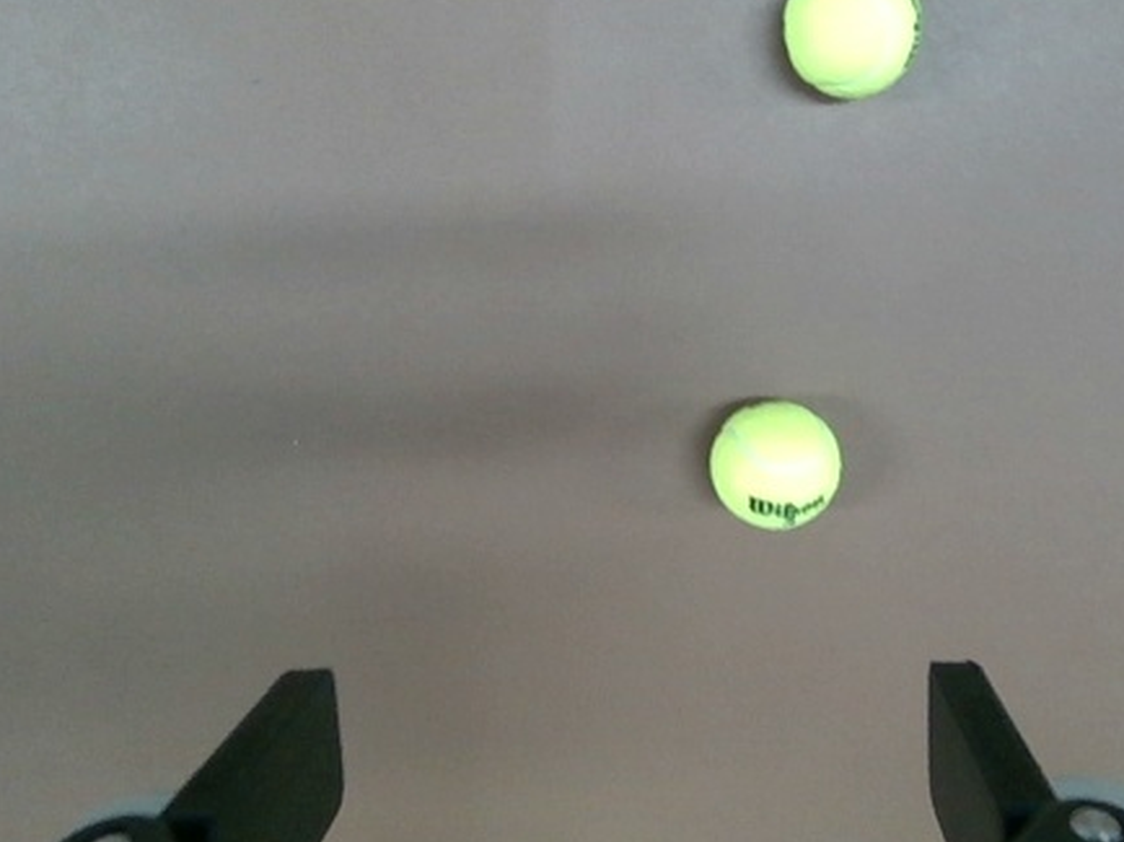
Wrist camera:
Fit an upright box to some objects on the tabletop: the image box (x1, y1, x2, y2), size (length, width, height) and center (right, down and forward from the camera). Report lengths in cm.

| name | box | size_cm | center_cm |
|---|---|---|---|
| yellow tennis ball | [710, 399, 842, 531] | [6.3, 6.1, 5.9] | [11.3, 1.7, 53.3] |

